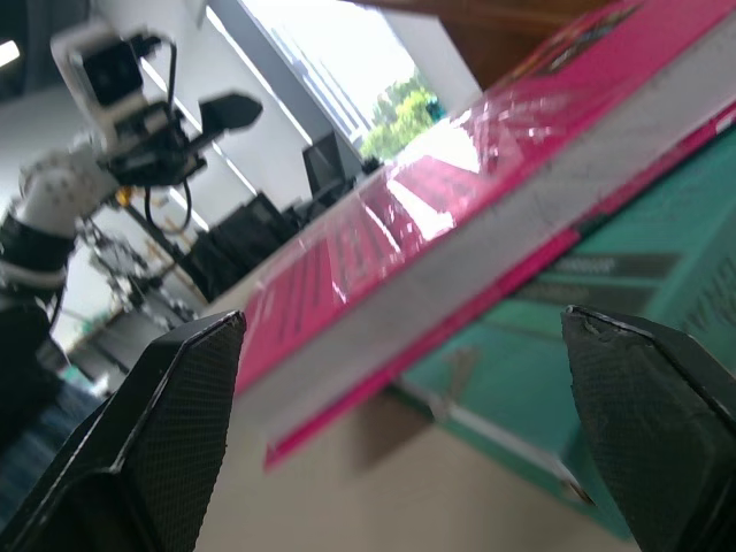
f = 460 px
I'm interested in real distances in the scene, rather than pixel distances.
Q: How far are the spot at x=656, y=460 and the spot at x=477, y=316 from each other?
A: 9.9 cm
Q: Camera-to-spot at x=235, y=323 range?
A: 9.8 cm
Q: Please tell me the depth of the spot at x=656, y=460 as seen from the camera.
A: 6.8 cm
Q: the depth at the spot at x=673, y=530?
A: 6.4 cm
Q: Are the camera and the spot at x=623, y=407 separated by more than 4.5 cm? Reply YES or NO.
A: YES
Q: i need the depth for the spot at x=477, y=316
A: 16.6 cm
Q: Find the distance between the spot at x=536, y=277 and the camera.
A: 16.5 cm
